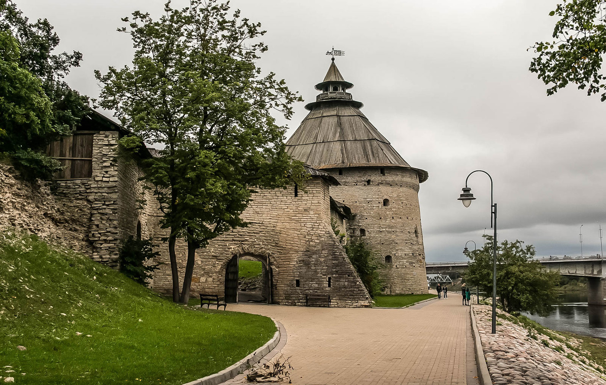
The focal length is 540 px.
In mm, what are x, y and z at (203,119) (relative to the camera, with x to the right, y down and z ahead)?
(-3924, -2886, 21297)

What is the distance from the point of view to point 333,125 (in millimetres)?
51438

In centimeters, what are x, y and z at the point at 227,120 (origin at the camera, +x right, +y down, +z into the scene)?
(-299, -285, 2156)

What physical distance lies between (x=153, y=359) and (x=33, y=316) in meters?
2.95

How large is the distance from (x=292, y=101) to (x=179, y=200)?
21.6 feet

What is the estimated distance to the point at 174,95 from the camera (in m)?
20.4

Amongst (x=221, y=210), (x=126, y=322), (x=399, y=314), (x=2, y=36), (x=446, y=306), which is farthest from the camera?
(x=446, y=306)

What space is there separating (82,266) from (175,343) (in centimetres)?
625

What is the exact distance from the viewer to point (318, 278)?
2870 centimetres

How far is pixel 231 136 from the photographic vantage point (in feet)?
69.8

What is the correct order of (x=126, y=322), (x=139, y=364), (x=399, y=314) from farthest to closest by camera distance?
(x=399, y=314), (x=126, y=322), (x=139, y=364)

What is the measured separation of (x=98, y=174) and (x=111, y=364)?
1221 centimetres

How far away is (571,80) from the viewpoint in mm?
10102

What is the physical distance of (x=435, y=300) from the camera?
39156mm

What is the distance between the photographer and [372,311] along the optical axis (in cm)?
2548

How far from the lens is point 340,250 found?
2903cm

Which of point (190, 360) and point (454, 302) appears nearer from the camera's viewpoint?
point (190, 360)

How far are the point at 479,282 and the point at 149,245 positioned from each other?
2001cm

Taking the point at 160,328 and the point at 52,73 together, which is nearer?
the point at 160,328

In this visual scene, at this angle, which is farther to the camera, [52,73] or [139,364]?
[52,73]

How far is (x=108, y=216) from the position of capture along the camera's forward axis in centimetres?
1992

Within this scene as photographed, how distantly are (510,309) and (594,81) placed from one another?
24857mm

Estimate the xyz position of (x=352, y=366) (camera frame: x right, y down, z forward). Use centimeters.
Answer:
(99, 346, 1075)
